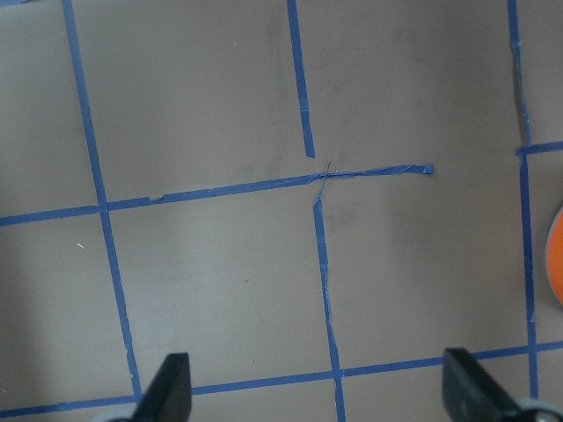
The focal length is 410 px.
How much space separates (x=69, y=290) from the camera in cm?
48.2

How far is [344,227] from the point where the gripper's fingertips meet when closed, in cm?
31.8

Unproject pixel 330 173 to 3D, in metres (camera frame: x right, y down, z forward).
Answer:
(0.054, -0.044, 0.463)

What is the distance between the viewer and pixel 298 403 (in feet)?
1.630

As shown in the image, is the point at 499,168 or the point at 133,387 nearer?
the point at 499,168

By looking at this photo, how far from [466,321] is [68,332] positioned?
0.475 meters

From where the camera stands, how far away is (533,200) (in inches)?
18.30

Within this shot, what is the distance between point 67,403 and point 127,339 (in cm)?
11.4

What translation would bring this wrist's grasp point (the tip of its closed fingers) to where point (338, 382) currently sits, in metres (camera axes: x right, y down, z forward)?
(0.055, 0.149, 0.333)

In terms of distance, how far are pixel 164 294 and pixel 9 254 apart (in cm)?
18.7

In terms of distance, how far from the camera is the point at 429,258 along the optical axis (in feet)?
1.555

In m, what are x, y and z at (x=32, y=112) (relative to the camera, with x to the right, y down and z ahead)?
(-0.282, -0.113, 0.457)

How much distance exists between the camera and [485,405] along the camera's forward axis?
0.114 meters

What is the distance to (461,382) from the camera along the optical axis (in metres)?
0.129

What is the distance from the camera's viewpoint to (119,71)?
452mm

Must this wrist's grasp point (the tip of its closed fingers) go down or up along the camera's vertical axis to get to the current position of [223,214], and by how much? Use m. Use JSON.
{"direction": "up", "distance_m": 0.056}

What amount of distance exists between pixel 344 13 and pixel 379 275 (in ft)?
0.970

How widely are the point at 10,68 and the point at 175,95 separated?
186 mm

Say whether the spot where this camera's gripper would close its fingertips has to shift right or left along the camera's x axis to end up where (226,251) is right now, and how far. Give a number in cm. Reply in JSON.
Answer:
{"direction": "left", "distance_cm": 7.7}

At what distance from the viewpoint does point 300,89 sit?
0.453 meters

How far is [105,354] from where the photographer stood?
0.491 meters

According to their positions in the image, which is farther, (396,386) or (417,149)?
(396,386)

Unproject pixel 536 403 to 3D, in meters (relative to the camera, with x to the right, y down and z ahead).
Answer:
(0.309, 0.232, 0.493)

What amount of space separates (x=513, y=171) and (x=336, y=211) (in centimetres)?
20.5

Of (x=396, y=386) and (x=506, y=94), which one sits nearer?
(x=506, y=94)
